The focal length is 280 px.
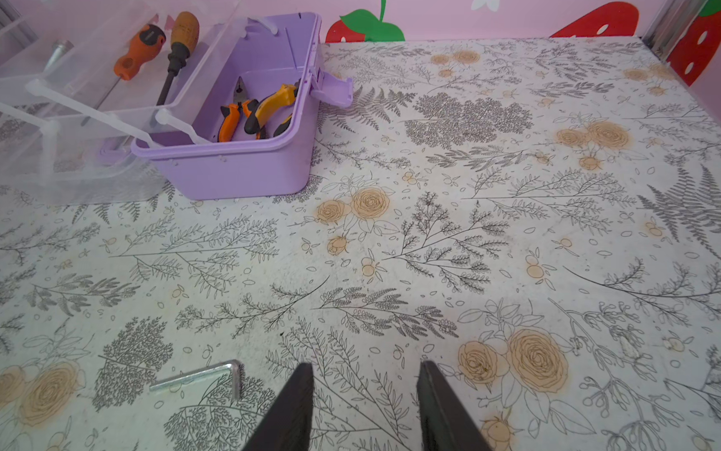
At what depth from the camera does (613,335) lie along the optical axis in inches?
7.87

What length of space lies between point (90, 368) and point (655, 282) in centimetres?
44.6

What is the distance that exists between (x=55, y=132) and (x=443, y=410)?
1.183 feet

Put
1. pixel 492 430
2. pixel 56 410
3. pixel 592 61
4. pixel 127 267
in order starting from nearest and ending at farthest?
pixel 492 430 < pixel 56 410 < pixel 127 267 < pixel 592 61

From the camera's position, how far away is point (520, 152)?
0.307 metres

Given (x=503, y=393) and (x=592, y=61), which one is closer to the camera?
(x=503, y=393)

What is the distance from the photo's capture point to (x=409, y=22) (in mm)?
484

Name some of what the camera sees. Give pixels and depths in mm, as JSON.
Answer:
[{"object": "amber-handled screwdriver", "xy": [183, 29], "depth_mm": 328}, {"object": "purple latch", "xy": [334, 90], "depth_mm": 337}]

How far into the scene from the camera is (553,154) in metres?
0.300

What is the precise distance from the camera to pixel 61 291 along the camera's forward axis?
0.873ft

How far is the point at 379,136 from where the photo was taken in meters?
0.343

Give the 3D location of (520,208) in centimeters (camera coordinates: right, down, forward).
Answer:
(15.4, -1.6, 26.6)

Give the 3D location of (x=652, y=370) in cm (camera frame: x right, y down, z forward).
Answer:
(19.7, 9.1, 18.6)

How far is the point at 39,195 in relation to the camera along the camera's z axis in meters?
0.306

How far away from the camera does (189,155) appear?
250 mm

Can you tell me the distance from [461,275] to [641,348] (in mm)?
126

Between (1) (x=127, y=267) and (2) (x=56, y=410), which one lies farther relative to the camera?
(1) (x=127, y=267)

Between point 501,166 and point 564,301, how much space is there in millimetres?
141
